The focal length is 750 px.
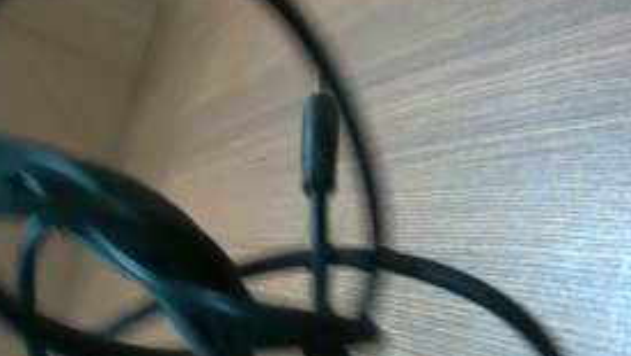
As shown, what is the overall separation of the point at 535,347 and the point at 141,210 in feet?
0.625

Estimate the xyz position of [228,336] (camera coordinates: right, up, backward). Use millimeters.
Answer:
(-13, -23, -106)

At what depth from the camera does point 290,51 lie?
0.551 meters

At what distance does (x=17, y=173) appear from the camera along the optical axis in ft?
0.355

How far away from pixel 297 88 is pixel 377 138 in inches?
5.02

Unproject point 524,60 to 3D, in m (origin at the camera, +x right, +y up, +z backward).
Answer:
(0.084, 0.047, -0.323)

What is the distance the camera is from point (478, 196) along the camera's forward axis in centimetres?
31.7

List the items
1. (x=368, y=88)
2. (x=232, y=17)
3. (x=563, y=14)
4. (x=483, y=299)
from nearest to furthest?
(x=483, y=299), (x=563, y=14), (x=368, y=88), (x=232, y=17)

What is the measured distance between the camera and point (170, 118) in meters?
0.778

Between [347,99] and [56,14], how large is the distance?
2.127 feet

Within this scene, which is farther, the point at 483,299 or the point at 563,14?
the point at 563,14

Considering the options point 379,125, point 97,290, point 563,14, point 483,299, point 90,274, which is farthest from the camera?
point 90,274

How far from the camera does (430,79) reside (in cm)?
37.9

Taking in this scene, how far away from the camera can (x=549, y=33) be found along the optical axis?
318 mm

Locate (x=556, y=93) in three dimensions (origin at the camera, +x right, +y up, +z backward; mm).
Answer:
(90, 31, -300)

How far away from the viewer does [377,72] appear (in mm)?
428

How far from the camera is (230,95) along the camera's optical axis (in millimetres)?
632

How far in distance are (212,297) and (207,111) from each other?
580mm

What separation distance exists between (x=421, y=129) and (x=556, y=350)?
0.145 m

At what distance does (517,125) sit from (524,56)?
0.032 metres

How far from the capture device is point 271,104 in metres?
0.547

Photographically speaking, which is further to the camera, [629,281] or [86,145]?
[86,145]

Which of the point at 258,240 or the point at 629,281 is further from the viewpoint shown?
the point at 258,240
